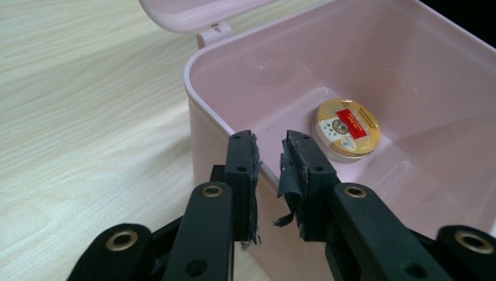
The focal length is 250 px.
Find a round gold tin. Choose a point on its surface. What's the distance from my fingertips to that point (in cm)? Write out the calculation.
Where the fingertips would meet: at (269, 157), depth: about 11.4 cm
Round gold tin: at (345, 125), depth: about 26.1 cm
Forward = object depth - fingertip depth = 26.1 - 11.4 = 14.7 cm
Right of the fingertips: about 9.1 cm
Down from the fingertips: about -2.3 cm
Total distance = sqrt(forward^2 + right^2 + down^2) = sqrt(14.7^2 + 9.1^2 + (-2.3)^2) = 17.4 cm
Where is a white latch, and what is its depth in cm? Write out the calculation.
Pixel: (219, 32)
Edges: (198, 40), (229, 27)
Apparent span = sqrt((229 - 198)^2 + (40 - 27)^2) = 34 px
Real span: about 2.0 cm
Distance = focal length * real span / apparent span = 250 * 2.0 / 34 = 14.7 cm
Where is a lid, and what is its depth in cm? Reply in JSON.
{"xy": [181, 15], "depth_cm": 14.3}
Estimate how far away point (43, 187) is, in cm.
20.6
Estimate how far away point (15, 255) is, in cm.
18.0
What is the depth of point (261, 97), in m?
0.23
